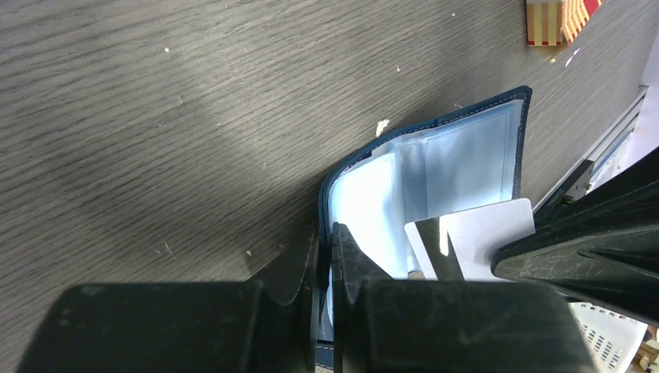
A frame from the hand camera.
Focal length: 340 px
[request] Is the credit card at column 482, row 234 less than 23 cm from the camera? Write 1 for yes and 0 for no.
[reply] 1
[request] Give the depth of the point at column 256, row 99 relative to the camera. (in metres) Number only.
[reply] 0.115
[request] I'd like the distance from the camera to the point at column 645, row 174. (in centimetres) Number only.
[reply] 13.0
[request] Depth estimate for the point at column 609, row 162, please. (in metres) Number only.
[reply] 0.503
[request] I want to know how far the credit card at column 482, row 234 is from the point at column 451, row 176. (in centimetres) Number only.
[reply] 3.8
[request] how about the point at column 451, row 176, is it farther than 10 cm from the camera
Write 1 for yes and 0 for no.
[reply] 1
